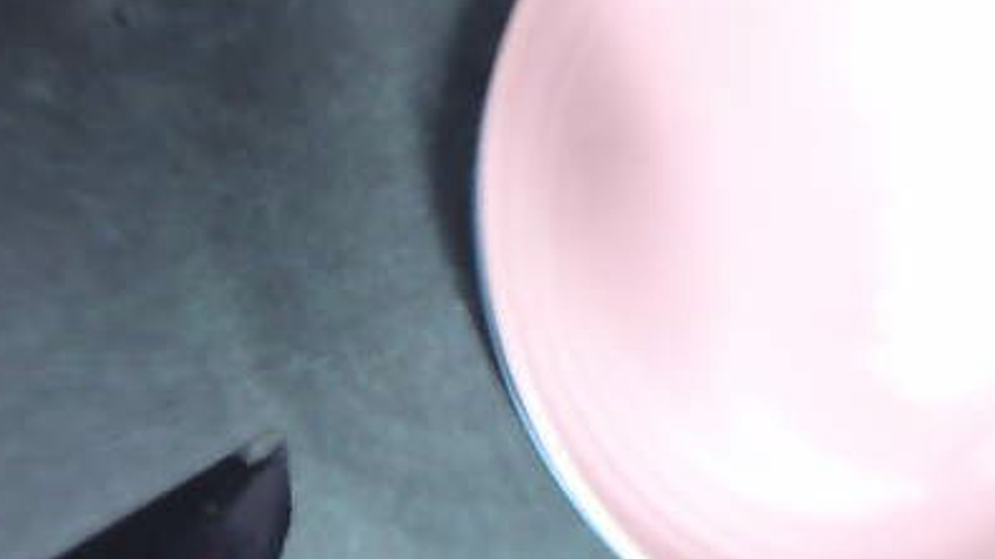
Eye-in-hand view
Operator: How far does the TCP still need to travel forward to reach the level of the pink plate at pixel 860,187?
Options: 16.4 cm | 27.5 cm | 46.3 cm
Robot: 16.4 cm
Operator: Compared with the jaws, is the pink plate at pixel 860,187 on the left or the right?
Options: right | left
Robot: right
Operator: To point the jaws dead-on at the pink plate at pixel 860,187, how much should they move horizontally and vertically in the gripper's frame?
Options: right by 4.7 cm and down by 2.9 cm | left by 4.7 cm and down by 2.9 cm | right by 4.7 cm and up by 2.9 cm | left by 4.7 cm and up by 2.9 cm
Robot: right by 4.7 cm and down by 2.9 cm
